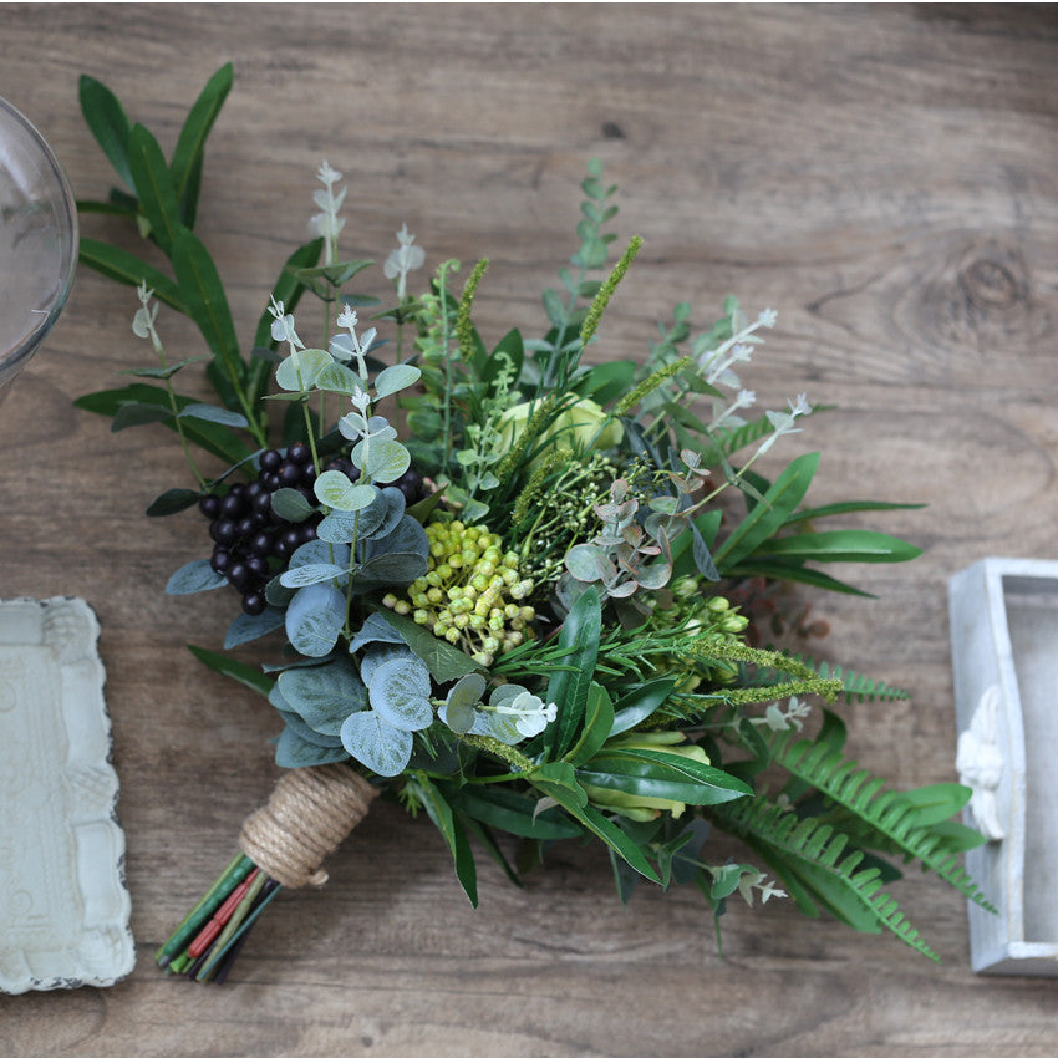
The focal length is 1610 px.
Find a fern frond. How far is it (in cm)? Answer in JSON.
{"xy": [873, 805], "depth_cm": 60.6}
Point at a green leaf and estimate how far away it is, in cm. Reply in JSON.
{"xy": [161, 400], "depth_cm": 61.1}
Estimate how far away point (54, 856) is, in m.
0.590
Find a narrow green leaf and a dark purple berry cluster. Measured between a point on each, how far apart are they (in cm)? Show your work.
Narrow green leaf: pixel (576, 670), depth ≈ 53.2 cm
Dark purple berry cluster: pixel (263, 528), depth ≈ 55.9 cm
Offset in the image plane ≈ 11.8 cm
Depth offset = 55.9 − 53.2 = 2.7 cm
Straight-line distance = √(offset in the image plane² + depth offset²) = √(11.8² + 2.7²) = 12.1 cm
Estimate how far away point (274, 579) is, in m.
0.552
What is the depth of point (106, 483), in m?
0.630
